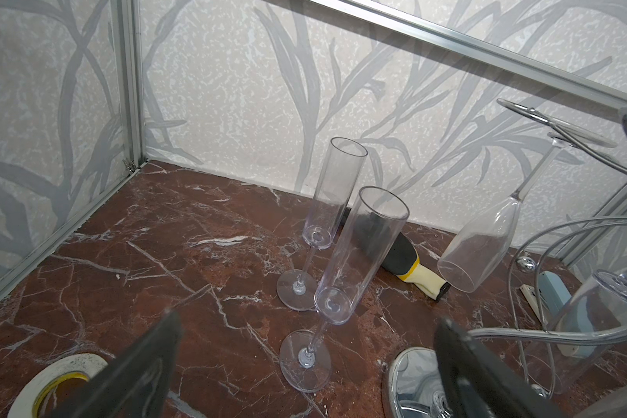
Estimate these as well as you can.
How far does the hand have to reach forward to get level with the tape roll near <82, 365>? 4.2 in from the fingertips.
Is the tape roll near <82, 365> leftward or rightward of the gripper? Should be left.
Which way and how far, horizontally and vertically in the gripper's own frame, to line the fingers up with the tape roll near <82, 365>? The gripper should go 9.1 in to the left and 7.6 in down.
